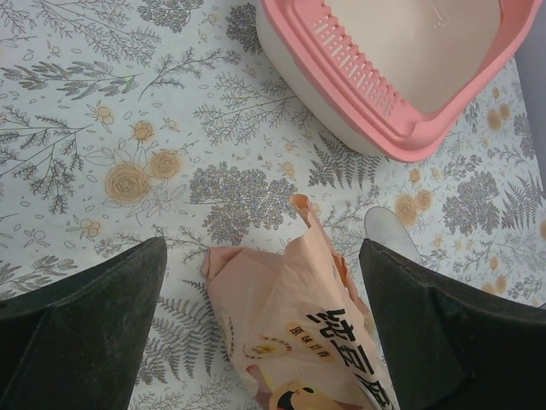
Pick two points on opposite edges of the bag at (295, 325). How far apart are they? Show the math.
Physical span ≈ 13.0 cm
Opposite edges: (231, 358), (357, 295)
Apparent span = sqrt((357 - 231)^2 + (358 - 295)^2) = 141 px
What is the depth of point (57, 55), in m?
0.305
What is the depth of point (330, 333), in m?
0.219
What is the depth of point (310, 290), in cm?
20.2
